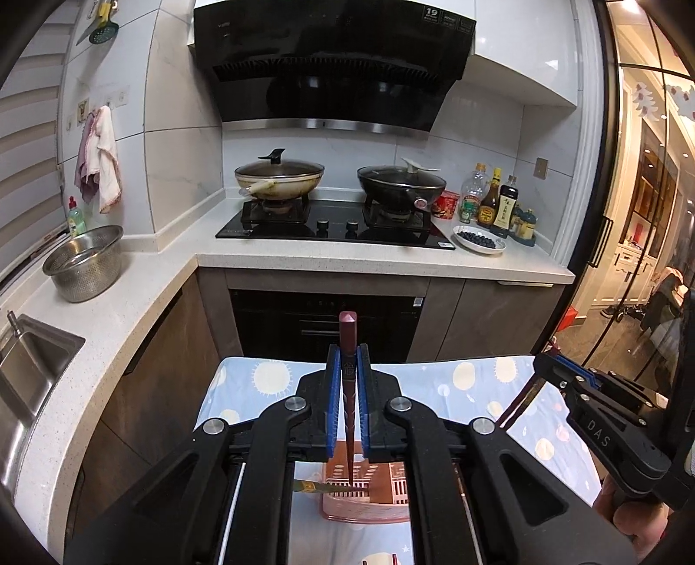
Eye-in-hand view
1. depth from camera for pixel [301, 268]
Around 70.2 cm.
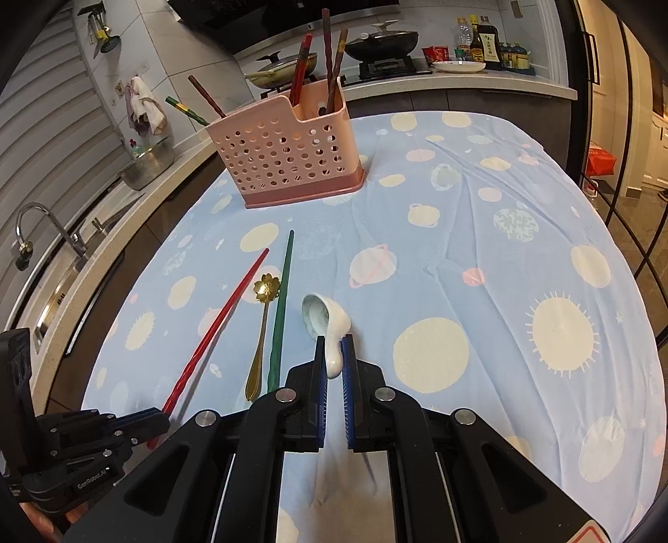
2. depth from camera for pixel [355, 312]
Around 19.9 cm.
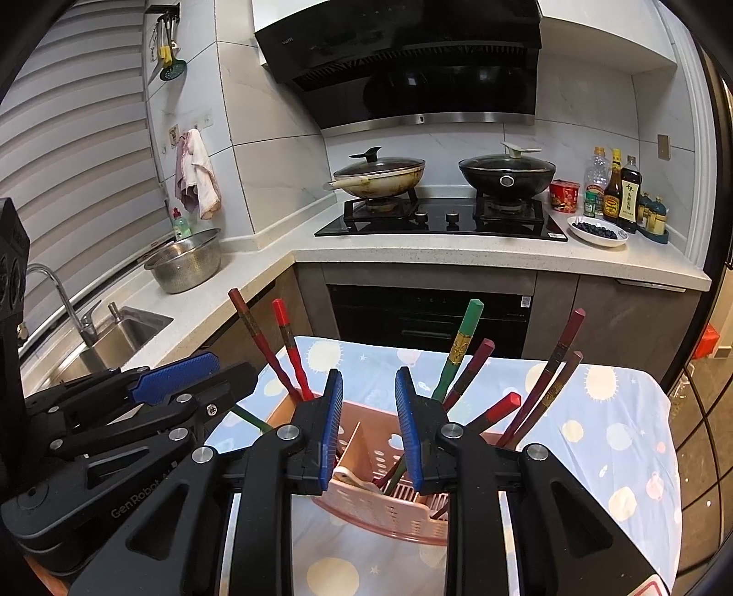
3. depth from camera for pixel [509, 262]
Around 61.2 cm.
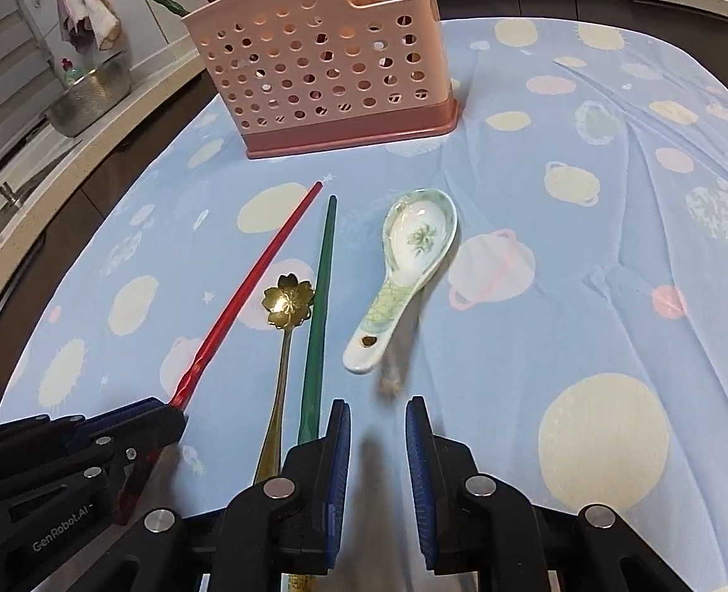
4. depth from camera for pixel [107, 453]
Around 11.9 cm.
